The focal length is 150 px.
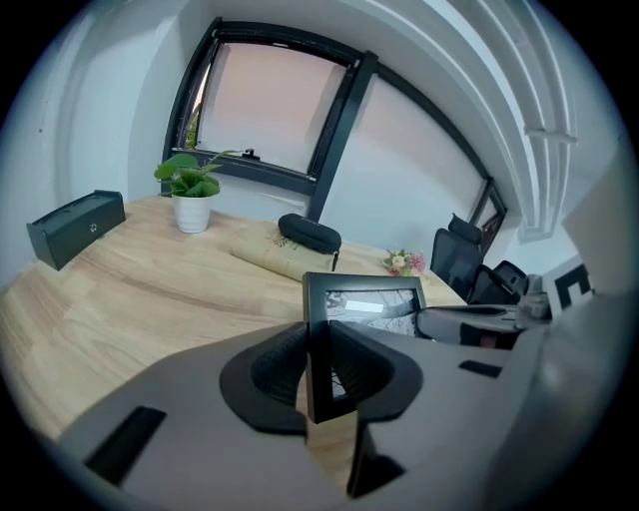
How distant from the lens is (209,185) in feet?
0.918

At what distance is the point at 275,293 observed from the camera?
25.6 cm

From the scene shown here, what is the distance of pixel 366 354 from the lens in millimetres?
72

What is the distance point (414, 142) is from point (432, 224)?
73.5 centimetres

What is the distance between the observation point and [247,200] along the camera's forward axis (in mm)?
798

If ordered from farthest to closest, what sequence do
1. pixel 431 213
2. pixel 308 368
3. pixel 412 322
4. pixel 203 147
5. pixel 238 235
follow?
pixel 431 213 → pixel 203 147 → pixel 238 235 → pixel 412 322 → pixel 308 368

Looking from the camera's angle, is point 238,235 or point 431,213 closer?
point 238,235

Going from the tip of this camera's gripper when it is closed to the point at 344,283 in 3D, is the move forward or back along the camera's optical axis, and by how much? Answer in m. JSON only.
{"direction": "forward", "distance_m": 0.021}

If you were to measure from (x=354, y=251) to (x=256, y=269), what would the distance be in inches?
15.02

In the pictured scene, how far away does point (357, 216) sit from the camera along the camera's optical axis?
1.006 meters

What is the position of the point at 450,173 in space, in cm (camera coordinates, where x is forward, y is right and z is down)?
(95.6, 113.0, -68.9)

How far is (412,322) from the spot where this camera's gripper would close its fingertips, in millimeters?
103

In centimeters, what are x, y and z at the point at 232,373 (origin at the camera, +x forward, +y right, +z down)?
(4.8, -3.6, 5.1)

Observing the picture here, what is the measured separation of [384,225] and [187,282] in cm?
117.0

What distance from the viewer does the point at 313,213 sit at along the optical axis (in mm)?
830

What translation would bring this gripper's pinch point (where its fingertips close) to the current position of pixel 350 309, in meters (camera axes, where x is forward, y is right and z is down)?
(0.018, 0.020, -0.003)

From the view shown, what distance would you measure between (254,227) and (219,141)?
0.822 m

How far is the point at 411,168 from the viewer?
35.18 inches

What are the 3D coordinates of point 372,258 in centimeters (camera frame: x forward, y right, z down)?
(55.3, 20.4, 2.2)

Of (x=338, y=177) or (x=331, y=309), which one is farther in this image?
(x=338, y=177)

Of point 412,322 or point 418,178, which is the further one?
point 418,178

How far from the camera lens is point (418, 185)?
0.968 meters

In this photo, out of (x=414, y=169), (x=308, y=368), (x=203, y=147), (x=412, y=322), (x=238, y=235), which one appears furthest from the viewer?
(x=414, y=169)

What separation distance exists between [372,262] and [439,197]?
1.132 m

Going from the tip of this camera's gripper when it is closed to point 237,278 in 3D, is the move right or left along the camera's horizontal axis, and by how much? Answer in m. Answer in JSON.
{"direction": "left", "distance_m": 0.157}

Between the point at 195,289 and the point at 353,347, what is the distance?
0.246 meters

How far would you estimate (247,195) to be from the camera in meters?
0.783
